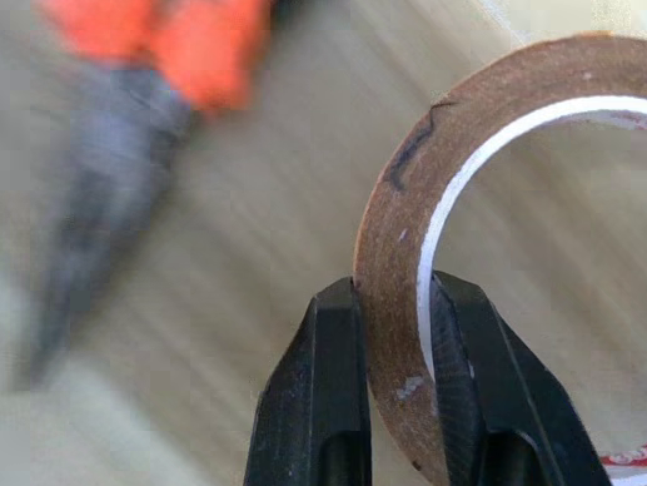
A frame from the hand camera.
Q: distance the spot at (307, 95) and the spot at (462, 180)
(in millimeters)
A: 44 mm
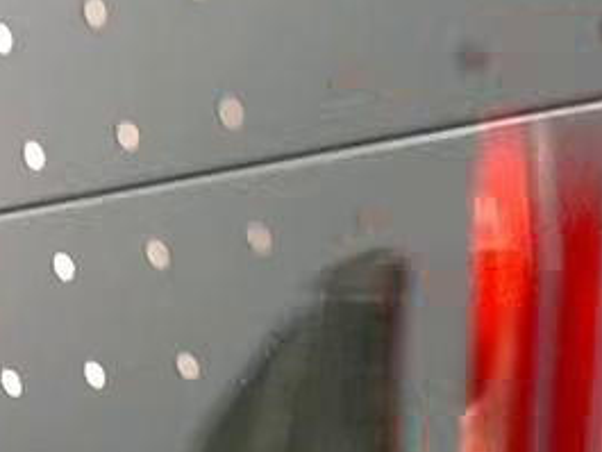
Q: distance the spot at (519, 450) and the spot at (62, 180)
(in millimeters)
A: 147 mm
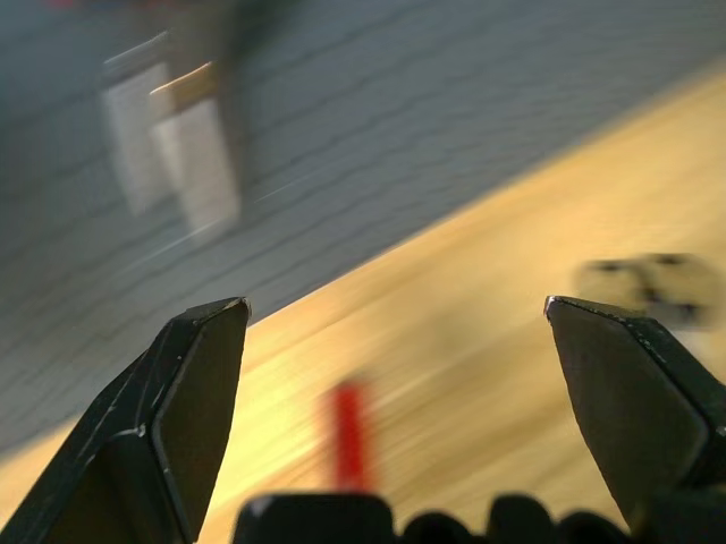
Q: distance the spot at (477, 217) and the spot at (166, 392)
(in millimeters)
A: 298 mm
